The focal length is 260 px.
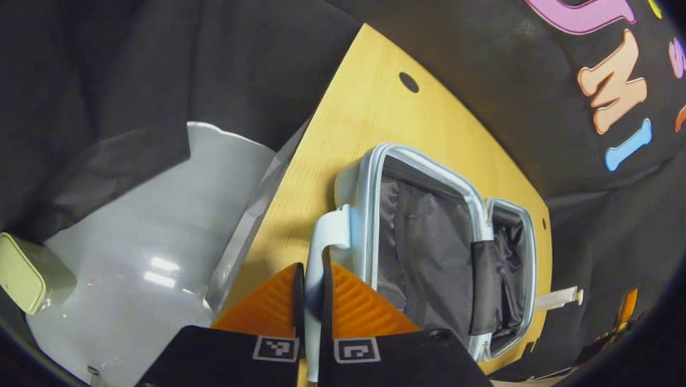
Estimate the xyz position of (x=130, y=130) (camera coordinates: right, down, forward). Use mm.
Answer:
(-569, -174, 505)

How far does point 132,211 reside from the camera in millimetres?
650

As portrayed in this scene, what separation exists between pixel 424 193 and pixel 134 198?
34.13 inches

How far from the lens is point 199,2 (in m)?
0.347

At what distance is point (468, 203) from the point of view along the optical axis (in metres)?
0.325

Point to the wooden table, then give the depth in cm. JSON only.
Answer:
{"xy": [368, 109], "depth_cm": 36.4}

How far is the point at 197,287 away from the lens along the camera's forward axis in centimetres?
71.8

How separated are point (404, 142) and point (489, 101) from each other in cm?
39.6

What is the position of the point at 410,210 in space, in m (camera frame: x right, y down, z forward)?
(0.073, 0.022, 0.274)

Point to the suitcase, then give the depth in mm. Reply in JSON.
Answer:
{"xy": [433, 247], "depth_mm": 277}

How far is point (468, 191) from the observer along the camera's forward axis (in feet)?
1.035

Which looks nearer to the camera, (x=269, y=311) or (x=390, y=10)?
(x=269, y=311)

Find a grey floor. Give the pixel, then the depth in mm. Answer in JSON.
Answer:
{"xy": [149, 247], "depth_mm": 657}

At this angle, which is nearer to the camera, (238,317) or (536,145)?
(238,317)

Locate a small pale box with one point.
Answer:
(18, 271)

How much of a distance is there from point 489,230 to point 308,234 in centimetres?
24.3

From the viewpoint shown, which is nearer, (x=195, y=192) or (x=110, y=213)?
(x=110, y=213)

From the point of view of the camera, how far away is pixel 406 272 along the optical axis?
24.6 cm

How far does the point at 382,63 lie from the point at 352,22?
0.183 meters

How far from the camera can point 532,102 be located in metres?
0.514

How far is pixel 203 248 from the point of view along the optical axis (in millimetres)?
773
